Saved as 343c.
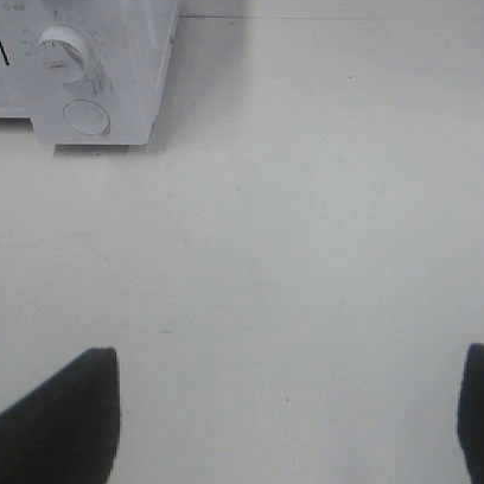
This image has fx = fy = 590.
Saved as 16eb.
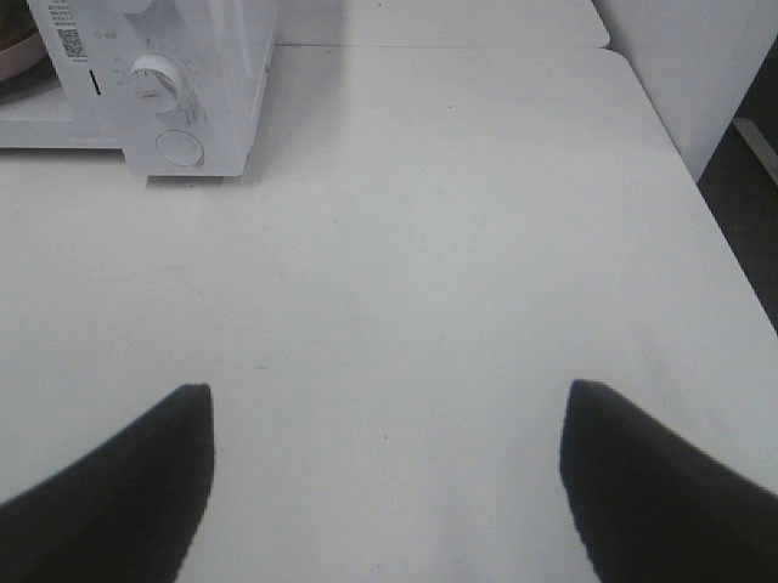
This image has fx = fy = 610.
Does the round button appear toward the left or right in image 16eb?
left
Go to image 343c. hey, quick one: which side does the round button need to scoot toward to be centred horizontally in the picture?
right
